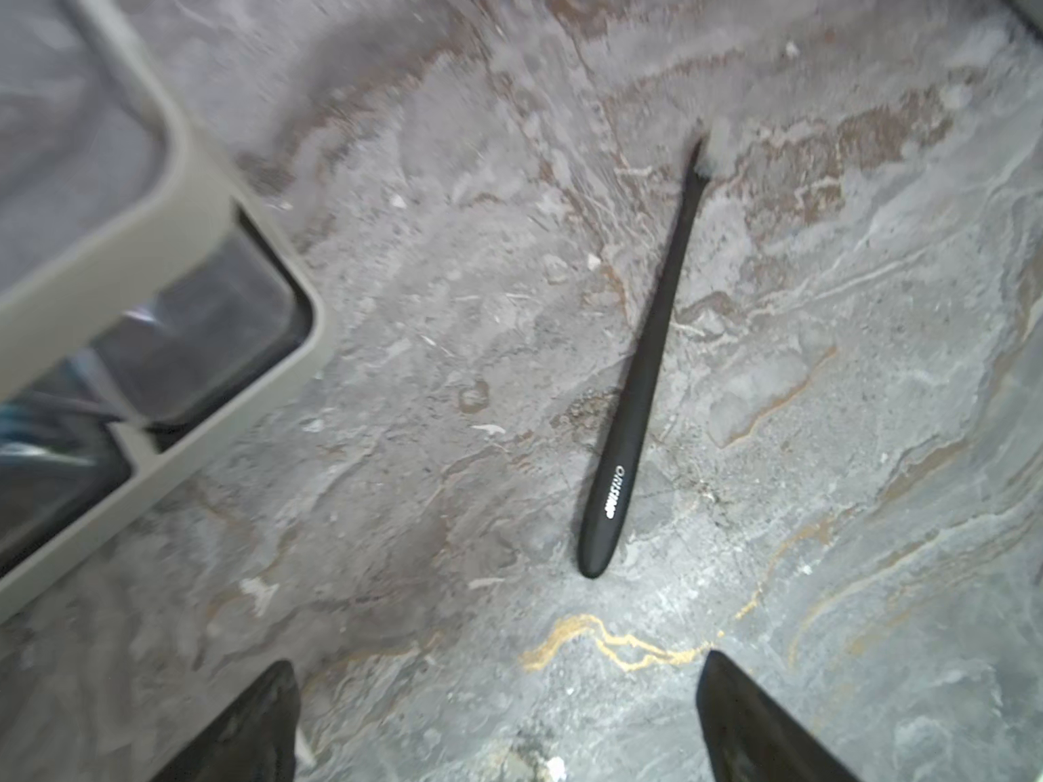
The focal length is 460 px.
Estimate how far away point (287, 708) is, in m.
0.089
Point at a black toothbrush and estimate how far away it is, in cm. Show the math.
Location: (616, 472)
Edges: (586, 577), (707, 150)
Apparent size = √((707 - 586)² + (577 - 150)²) = 444 px
Physical size ≈ 18.7 cm
Distance = focal length × physical size / apparent size = 460 × 18.7 / 444 = 19.4 cm
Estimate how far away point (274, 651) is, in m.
0.167
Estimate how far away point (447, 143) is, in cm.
20.3
